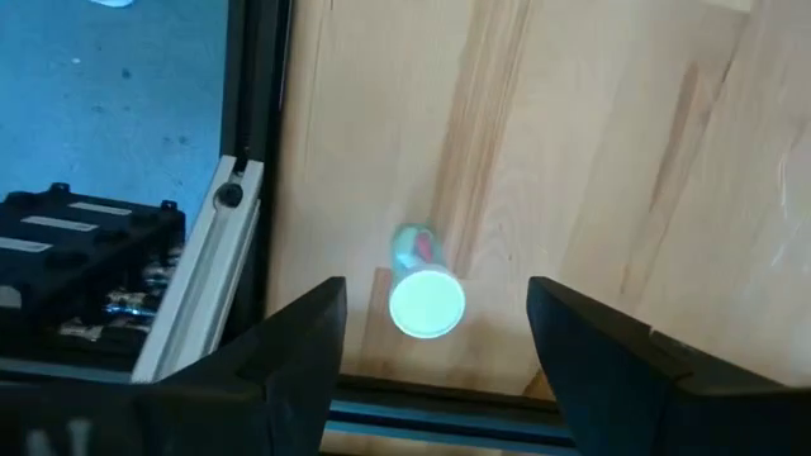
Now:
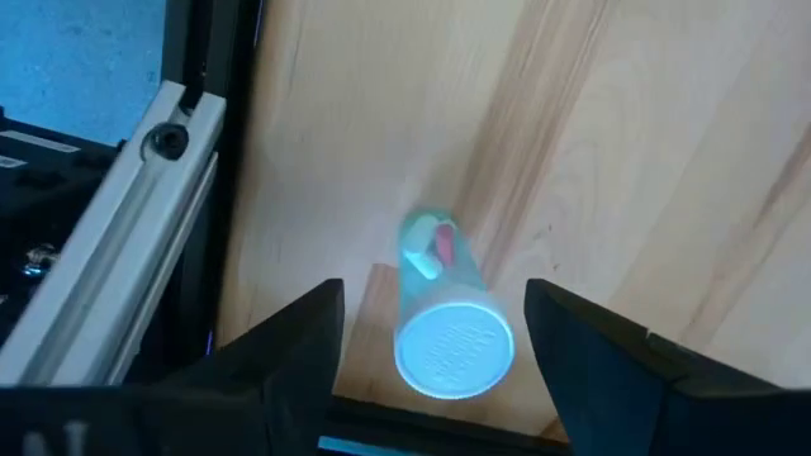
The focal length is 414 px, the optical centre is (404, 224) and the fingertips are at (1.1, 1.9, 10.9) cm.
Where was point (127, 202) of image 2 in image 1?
[207, 240]
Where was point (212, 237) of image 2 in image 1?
[258, 261]
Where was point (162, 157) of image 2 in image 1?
[226, 206]
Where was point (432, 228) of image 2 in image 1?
[414, 236]
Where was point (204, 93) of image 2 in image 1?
[249, 160]
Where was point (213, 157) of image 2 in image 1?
[257, 203]
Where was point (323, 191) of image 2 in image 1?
[334, 219]
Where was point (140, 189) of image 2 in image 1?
[214, 230]
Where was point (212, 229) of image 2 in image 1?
[258, 255]
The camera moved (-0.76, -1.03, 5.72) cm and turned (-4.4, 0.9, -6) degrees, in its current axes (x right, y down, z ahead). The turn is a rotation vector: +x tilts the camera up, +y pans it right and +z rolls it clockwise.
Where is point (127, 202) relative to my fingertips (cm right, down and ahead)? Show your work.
Match in image 1: (207, 240)
Lens distortion: small
Without the rotation = (207, 240) rotated by (4.4, -0.9, 6) degrees = (200, 187)
Shift in x = 200 - 127 = 73 px
Pixels from centre = 200 - 404 = -204 px
Depth = (focal length * move right - pixels from centre * move ahead) / shift = (414 * (-0.76) - (-204) * 5.72) / 73 = (-314.64 - (-1166.88)) / 73 = 852.24 / 73 = 11.7 cm
Right of the camera ~ -8.0 cm
Down from the camera ~ -0.6 cm
From the fingertips = (right, down, depth) - fingertips = (-8.0, -0.6, 11.7) - (1.1, 1.9, 10.9) = (-9.1, -2.5, 0.8) cm
Between the fingers? no
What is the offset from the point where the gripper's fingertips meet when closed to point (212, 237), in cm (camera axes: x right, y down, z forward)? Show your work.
Match in image 1: (258, 261)
Lens distortion: small
Without the rotation = (258, 261) rotated by (4.4, -0.9, 6) degrees = (250, 213)
Shift in x = 250 - 212 = 38 px
Pixels from centre = 250 - 404 = -154 px
Depth = (focal length * move right - pixels from centre * move ahead) / shift = (414 * (-0.76) - (-154) * 5.72) / 38 = (-314.64 - (-880.88)) / 38 = 566.24 / 38 = 14.9 cm
Right of the camera = (x - centre x) * depth / focal length = (212 - 404) * 14.9 / 414 = -6.9 cm
Down from the camera = (y - centre y) * depth / focal length = (237 - 224) * 14.9 / 414 = 0.5 cm
From the fingertips = (right, down, depth) - fingertips = (-6.9, 0.5, 14.9) - (1.1, 1.9, 10.9) = (-8.0, -1.4, 4.0) cm
Between the fingers? no
